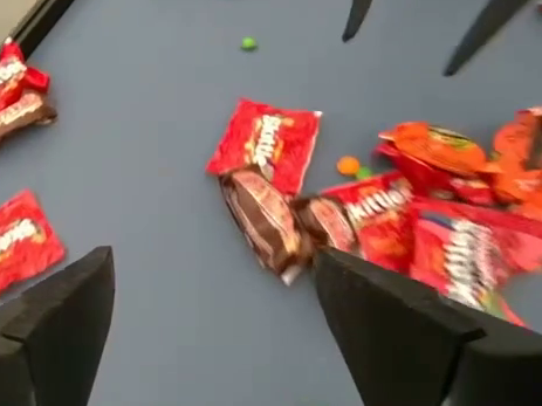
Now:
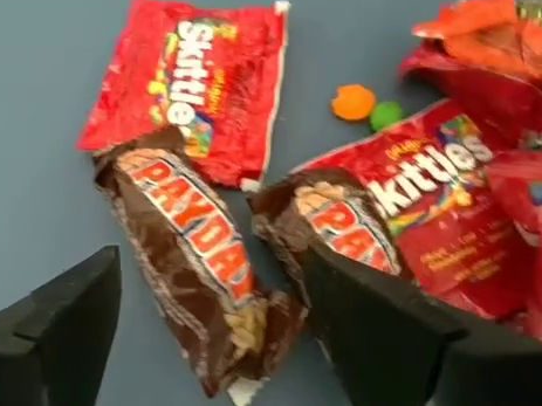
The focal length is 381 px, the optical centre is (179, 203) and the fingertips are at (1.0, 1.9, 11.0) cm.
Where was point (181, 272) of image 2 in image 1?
[260, 224]
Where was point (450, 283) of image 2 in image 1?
[381, 254]
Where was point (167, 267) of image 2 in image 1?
[255, 221]
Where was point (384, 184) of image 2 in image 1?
[356, 205]
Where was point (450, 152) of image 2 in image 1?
[391, 195]
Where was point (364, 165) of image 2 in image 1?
[347, 195]
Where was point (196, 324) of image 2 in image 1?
[267, 246]
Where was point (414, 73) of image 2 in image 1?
[380, 154]
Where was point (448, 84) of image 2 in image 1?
[396, 162]
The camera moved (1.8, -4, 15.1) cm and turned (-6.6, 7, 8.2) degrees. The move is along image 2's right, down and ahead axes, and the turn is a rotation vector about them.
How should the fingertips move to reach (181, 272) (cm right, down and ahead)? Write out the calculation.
In image 1: (260, 224)
Lens distortion: small
Corrected for the turn = (260, 224) rotated by (6.6, -7, -8.2) degrees = (212, 172)
Shift in y = 172 - 272 = -100 px
Pixels from centre = 172 - 203 = -31 px
Depth = (focal length · move down - pixels from centre · move ahead) / shift = (381 · (-4) - (-31) · 15.1) / (-100) = (-1524 - (-468.1)) / (-100) = -1055.9 / (-100) = 10.6 cm
Right of the camera = (x - centre x) · depth / focal length = (181 - 179) · 10.6 / 381 = 0.1 cm
Down from the camera = (y - centre y) · depth / focal length = (272 - 203) · 10.6 / 381 = 1.9 cm
Offset = (right, down, depth) - fingertips = (0.1, 1.9, 10.6) - (1.0, 1.9, 11.0) = (-0.9, 0.0, -0.4) cm
Would closing now pinch that exact spot? yes
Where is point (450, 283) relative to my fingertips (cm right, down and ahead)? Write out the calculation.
In image 1: (381, 254)
Lens distortion: small
Corrected for the turn = (381, 254) rotated by (6.6, -7, -8.2) degrees = (326, 184)
Shift in x = 326 - 450 = -124 px
Pixels from centre = 326 - 179 = 147 px
Depth = (focal length · move right - pixels from centre · move ahead) / shift = (381 · 1.8 - 147 · 15.1) / (-124) = (685.8 - 2219.7) / (-124) = -1533.9 / (-124) = 12.4 cm
Right of the camera ≈ 9.0 cm
Down from the camera ≈ 2.6 cm
Offset = (right, down, depth) - fingertips = (9.0, 2.6, 12.4) - (1.0, 1.9, 11.0) = (8.0, 0.7, 1.4) cm
Would closing now pinch that exact spot? no
